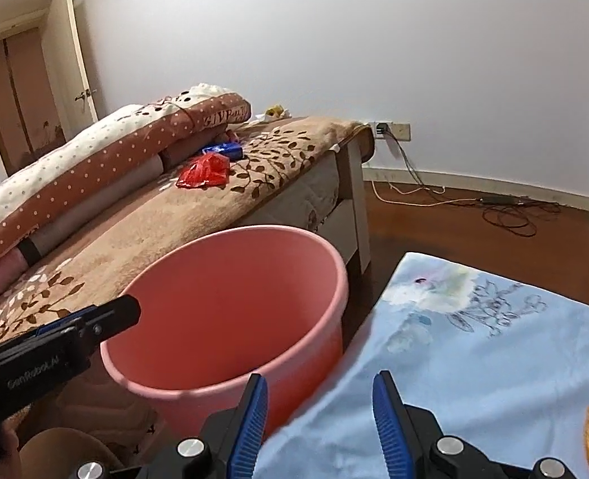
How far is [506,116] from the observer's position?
1292 millimetres

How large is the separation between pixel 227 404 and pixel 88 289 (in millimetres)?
295

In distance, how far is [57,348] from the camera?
0.113 metres

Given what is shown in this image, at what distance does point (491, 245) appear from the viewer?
3.760 ft

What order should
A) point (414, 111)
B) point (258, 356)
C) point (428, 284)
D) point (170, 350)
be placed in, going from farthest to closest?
point (414, 111) → point (258, 356) → point (170, 350) → point (428, 284)

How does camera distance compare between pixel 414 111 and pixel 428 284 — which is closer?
pixel 428 284

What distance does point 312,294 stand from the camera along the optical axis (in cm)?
33.7

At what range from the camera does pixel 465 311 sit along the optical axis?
25.3cm

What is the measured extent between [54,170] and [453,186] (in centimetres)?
161.7

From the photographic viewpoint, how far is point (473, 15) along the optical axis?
3.722ft

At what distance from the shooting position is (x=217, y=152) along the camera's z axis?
635mm

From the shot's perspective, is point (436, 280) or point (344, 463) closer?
point (344, 463)

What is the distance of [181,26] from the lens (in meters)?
1.839

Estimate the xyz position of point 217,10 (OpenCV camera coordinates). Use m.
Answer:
(-0.471, -1.364, 1.684)

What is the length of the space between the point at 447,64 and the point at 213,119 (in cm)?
114.3

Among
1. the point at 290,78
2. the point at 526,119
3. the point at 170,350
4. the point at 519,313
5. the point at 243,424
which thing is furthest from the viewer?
the point at 290,78

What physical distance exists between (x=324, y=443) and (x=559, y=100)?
65.01 inches

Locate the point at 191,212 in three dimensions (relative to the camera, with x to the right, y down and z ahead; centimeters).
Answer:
(-15.9, -4.5, 52.0)

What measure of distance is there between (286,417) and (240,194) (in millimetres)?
412

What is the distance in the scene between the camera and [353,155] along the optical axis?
0.940m

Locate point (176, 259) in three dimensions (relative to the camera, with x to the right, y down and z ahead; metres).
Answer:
(-0.131, 0.019, 0.368)

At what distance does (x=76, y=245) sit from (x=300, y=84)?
5.052 feet
